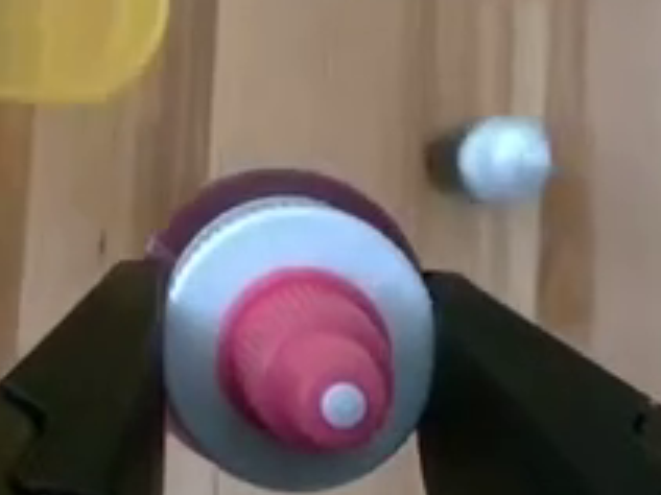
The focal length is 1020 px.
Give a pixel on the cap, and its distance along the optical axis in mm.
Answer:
(296, 355), 88 mm

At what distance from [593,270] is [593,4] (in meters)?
0.070

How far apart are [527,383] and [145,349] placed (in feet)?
0.101

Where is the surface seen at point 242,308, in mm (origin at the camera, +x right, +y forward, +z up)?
(-8, 95, -6)

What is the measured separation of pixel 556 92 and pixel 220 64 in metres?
0.089

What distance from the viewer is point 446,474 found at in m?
0.094

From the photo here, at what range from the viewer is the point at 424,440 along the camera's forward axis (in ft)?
0.327

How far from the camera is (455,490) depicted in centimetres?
9.2

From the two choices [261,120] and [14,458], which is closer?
[14,458]

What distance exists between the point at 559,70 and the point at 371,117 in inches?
2.07

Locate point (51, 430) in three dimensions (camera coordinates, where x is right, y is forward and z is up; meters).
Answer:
(-0.019, 0.069, -0.013)

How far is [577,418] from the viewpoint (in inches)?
3.03

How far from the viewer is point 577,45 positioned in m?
0.273

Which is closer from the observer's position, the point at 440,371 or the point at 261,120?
the point at 440,371

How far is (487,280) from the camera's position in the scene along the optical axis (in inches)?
10.62

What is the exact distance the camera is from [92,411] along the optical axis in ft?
0.238

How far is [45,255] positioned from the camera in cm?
24.5
